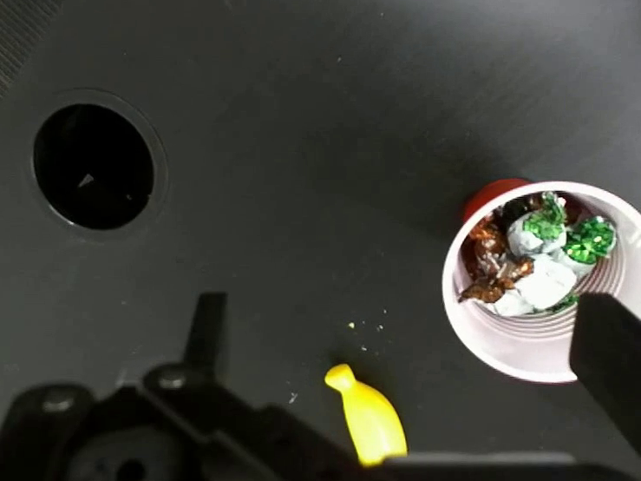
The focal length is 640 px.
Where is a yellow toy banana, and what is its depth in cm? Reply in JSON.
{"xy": [367, 421], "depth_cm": 36.6}
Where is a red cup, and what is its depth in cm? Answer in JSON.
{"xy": [531, 352], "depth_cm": 26.5}
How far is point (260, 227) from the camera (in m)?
0.358
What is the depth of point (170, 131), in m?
0.346
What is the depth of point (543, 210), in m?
0.253
